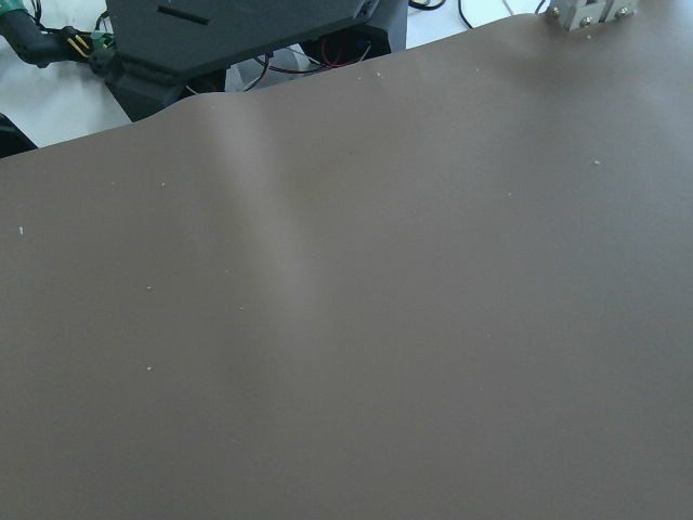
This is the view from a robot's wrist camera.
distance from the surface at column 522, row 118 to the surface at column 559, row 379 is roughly 20.6 cm
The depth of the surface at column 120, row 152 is 41.2 cm.
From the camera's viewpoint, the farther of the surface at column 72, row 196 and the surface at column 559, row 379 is the surface at column 72, row 196.
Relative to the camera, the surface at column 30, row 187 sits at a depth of 40.3 cm.
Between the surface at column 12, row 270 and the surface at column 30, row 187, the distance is 7.2 cm.
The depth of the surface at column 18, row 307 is 36.2 cm.
